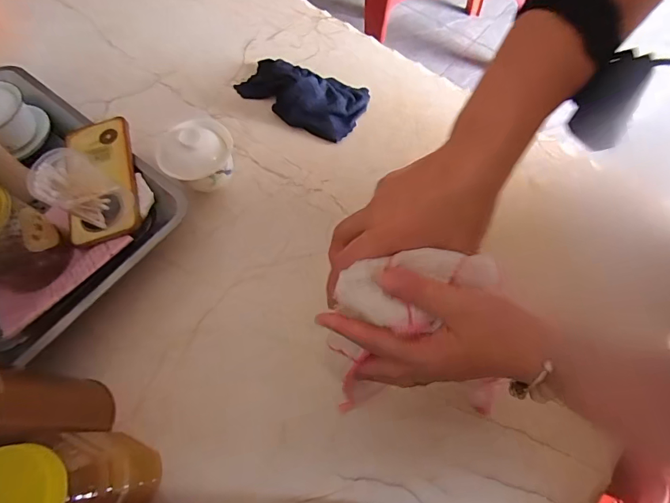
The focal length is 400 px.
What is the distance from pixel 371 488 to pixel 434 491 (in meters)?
0.063

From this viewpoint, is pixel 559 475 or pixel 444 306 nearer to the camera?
pixel 444 306

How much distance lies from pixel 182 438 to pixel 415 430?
0.241 m

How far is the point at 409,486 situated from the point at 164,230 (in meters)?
0.377

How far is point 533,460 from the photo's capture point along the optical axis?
1.304ft

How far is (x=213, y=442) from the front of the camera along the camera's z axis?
426 millimetres

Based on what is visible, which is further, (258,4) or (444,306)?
(258,4)

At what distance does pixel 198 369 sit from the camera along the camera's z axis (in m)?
0.458

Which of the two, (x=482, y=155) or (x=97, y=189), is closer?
(x=482, y=155)

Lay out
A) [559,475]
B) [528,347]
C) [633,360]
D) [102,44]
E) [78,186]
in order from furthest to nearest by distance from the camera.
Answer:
[102,44] > [633,360] > [78,186] > [559,475] > [528,347]

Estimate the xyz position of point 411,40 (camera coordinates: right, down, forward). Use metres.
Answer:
(0.266, -0.734, 1.386)

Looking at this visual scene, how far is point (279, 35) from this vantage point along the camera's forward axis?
68.9 centimetres

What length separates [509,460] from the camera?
399 millimetres

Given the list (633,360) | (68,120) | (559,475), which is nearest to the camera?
(559,475)

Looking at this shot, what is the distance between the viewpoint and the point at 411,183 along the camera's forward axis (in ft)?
0.851

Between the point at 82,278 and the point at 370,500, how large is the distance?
1.213 feet

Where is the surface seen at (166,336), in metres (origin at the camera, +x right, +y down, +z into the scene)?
(-0.191, 0.096, 0.474)

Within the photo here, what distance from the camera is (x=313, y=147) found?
1.900 feet

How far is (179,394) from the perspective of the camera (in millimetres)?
447

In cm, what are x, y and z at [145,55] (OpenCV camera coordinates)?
(-31.1, -32.4, 69.1)

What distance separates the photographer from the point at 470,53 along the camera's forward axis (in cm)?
133.8

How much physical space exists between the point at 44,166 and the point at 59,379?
0.683ft

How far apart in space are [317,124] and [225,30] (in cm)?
27.9
